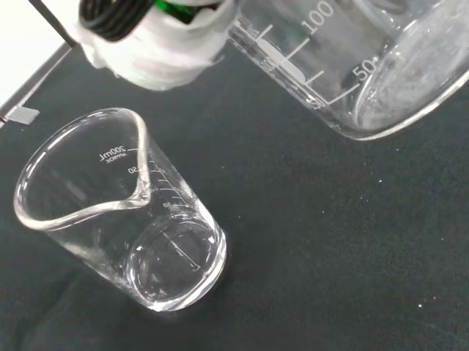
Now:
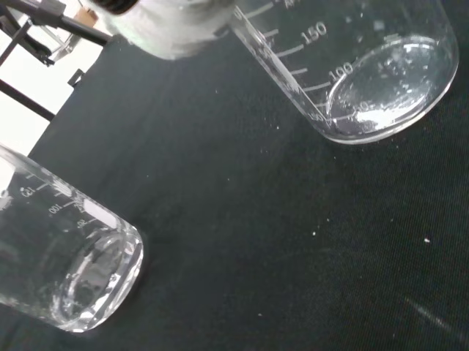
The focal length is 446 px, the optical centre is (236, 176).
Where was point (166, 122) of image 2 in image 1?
[242, 113]
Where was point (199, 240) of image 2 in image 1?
[292, 264]
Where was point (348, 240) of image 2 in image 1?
[455, 324]
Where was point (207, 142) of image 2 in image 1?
[295, 159]
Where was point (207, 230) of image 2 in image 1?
[300, 257]
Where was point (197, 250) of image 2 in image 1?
[290, 273]
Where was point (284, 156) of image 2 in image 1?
[388, 212]
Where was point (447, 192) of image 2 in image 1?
out of view
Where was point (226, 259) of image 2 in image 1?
[323, 295]
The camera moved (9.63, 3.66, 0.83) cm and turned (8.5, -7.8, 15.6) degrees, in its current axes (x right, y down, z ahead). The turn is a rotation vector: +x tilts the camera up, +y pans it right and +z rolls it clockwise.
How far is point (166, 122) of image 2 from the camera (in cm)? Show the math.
In image 1: (242, 113)
Lens distortion: small
Corrected for the turn = (242, 113) rotated by (-8.5, 7.8, -15.6) degrees = (294, 171)
Shift in x = 294 - 166 = 128 px
Pixels from centre = 294 - 236 = 58 px
Depth = (focal length * move right - pixels from centre * move ahead) / shift = (446 * 9.63 - 58 * 0.83) / 128 = (4294.98 - 48.14) / 128 = 4246.84 / 128 = 33.2 cm
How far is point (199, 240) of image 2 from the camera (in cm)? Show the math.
In image 1: (292, 264)
Lens distortion: small
Corrected for the turn = (292, 264) rotated by (-8.5, 7.8, -15.6) degrees = (391, 310)
Shift in x = 391 - 199 = 192 px
Pixels from centre = 391 - 236 = 155 px
Depth = (focal length * move right - pixels from centre * move ahead) / shift = (446 * 9.63 - 155 * 0.83) / 192 = (4294.98 - 128.65) / 192 = 4166.33 / 192 = 21.7 cm
